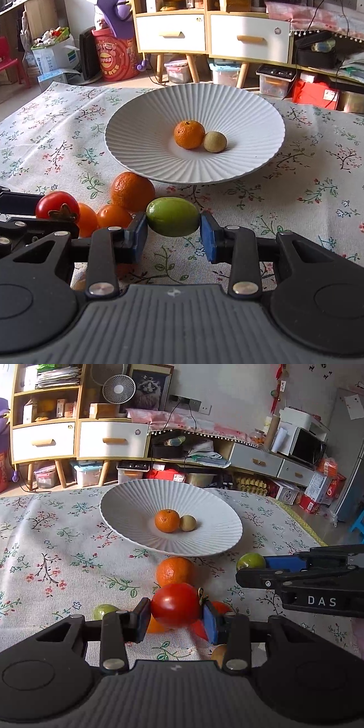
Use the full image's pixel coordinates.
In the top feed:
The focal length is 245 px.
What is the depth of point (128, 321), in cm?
4.2
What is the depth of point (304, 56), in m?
0.869
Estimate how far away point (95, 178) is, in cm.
26.9
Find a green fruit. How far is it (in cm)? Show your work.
Position in the image: (172, 216)
Endpoints: (173, 196), (173, 237)
Span in the image = 237 - 196 = 41 px
Real span: about 2.4 cm
Distance = focal length * real span / span in the image = 245 * 2.4 / 41 = 14.3 cm
